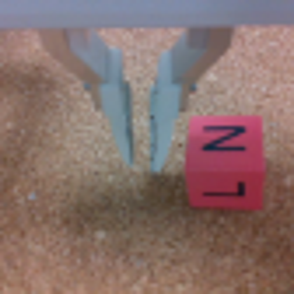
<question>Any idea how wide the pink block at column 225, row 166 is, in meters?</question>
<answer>About 0.034 meters.</answer>
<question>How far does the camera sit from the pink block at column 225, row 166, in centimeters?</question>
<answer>About 16.5 centimeters.</answer>
